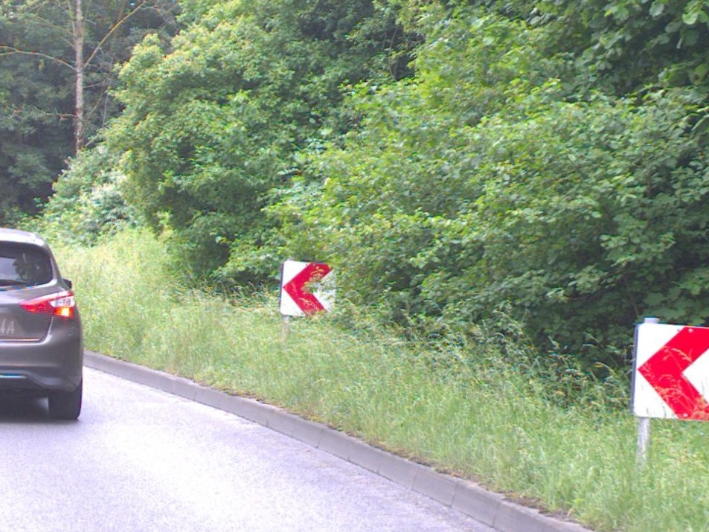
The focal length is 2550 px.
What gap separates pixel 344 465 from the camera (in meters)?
17.2

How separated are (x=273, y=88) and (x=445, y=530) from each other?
67.3ft

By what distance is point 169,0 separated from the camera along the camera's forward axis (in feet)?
237

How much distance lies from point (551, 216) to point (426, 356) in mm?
1431

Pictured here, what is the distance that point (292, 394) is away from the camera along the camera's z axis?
21.0 metres

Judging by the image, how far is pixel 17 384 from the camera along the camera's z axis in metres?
19.3

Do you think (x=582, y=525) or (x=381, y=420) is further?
(x=381, y=420)

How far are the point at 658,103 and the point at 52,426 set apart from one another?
5337 mm

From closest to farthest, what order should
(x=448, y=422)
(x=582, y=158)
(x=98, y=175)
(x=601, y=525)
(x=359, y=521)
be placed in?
(x=601, y=525) → (x=359, y=521) → (x=448, y=422) → (x=582, y=158) → (x=98, y=175)

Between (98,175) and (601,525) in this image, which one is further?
(98,175)

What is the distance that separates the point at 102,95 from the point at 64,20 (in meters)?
2.50

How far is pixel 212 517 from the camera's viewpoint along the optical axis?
13994mm

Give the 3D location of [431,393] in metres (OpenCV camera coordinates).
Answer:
(0.52, 0.87, 17.42)

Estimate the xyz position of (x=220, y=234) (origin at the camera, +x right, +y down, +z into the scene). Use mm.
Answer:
(-1723, -405, 32841)

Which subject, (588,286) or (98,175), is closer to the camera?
(588,286)

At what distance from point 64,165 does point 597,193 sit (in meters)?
51.0

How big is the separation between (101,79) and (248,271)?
35877mm

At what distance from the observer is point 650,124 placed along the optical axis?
17.4 meters

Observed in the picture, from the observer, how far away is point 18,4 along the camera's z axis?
63.7 meters

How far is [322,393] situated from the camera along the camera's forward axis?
20010mm

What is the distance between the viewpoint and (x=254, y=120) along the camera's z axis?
3240 centimetres

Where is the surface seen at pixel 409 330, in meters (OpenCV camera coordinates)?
(0.40, 0.47, 18.61)

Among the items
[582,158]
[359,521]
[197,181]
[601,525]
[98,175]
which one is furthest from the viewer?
[98,175]
